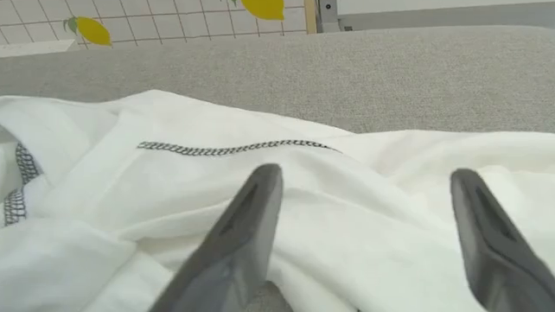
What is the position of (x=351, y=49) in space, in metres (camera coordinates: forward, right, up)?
(0.334, 0.059, 0.085)

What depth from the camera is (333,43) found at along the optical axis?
34.6 centimetres

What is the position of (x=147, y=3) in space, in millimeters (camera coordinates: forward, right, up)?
(843, -243, 291)

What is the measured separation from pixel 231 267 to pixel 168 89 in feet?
0.824

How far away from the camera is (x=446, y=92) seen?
0.275 meters

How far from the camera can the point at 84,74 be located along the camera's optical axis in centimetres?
34.1

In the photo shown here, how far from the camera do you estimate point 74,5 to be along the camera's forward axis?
856 millimetres

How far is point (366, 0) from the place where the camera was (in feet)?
3.201

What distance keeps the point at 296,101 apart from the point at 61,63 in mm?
202

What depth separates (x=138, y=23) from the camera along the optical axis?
872 millimetres

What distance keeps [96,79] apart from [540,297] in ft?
1.073

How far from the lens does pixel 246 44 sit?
1.186 ft

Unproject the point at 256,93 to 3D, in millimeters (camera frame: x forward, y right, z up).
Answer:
(300, -14, 43)

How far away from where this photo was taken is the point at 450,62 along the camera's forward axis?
30.7 cm

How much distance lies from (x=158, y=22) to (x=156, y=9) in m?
0.025

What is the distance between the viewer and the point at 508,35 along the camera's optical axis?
0.342 metres

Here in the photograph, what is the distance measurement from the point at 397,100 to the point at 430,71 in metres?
0.049
